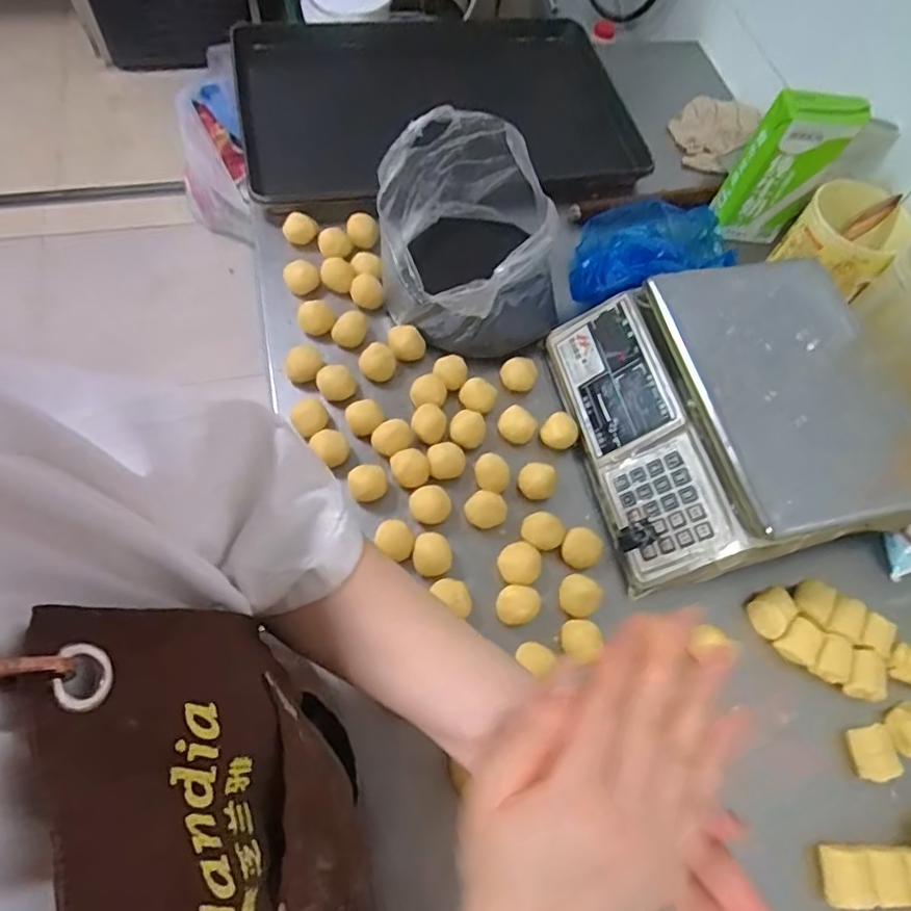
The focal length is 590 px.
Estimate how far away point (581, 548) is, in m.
0.621
